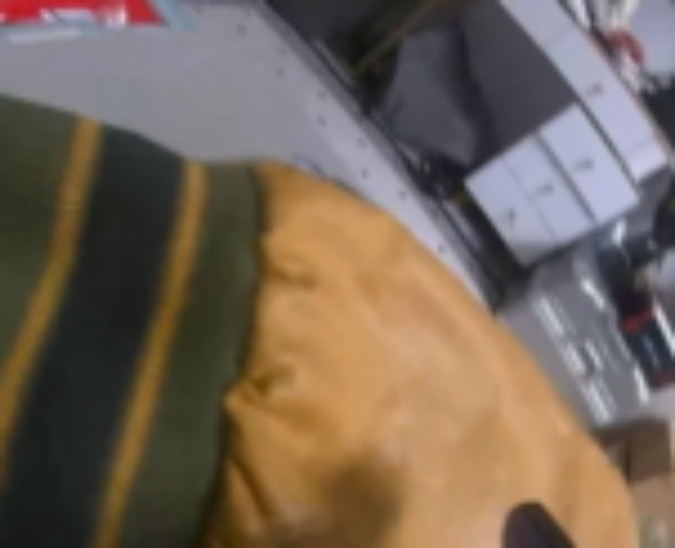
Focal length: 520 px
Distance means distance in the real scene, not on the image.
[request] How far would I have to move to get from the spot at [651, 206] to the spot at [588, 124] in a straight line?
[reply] ~1.5 feet
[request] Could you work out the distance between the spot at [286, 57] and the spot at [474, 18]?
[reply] ~2.3 feet
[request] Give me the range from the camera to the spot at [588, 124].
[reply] ~4.5 feet
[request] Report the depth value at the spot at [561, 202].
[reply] ~4.8 feet
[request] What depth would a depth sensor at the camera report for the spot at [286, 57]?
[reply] ~4.9 feet
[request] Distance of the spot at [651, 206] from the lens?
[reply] ~5.2 feet
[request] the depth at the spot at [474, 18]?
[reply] ~5.4 feet
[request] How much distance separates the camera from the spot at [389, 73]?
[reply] ~5.4 feet
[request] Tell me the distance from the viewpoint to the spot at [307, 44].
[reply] ~5.5 feet
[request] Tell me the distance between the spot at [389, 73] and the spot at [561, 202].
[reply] ~2.2 feet
